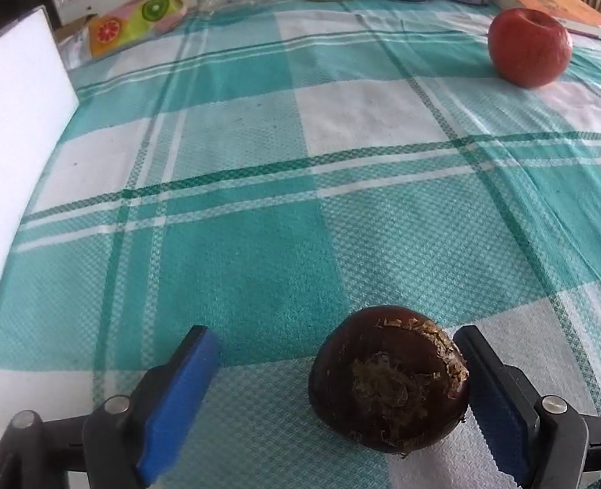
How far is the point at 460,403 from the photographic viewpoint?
0.265 ft

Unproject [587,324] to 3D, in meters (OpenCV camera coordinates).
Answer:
(0.113, 0.033, 0.106)

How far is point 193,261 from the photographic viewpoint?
0.478 ft

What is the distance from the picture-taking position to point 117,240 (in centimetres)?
15.7

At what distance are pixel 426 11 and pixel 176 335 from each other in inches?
15.74

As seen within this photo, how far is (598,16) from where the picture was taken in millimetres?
315

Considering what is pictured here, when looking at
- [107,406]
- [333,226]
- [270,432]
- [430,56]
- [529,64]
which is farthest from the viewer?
[430,56]

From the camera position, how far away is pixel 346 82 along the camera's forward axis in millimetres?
223

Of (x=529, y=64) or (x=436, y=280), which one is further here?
(x=529, y=64)

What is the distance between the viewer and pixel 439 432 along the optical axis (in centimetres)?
8.0

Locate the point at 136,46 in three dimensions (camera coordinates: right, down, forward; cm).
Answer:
(-18.8, -21.8, 32.8)

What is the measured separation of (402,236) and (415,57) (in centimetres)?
18.1

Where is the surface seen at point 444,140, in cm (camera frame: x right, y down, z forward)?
(7.8, -5.7, 17.8)

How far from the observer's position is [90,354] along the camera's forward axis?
122 millimetres

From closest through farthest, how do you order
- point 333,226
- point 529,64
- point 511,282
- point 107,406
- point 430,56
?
1. point 107,406
2. point 511,282
3. point 333,226
4. point 529,64
5. point 430,56

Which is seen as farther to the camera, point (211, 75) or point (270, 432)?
point (211, 75)

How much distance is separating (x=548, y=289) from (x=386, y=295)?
0.068 m

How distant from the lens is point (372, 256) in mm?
137

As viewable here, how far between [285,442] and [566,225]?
15.3 centimetres

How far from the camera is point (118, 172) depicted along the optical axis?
7.43 inches

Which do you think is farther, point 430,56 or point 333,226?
point 430,56

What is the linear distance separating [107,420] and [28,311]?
11.4 cm

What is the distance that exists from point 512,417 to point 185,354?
0.290ft
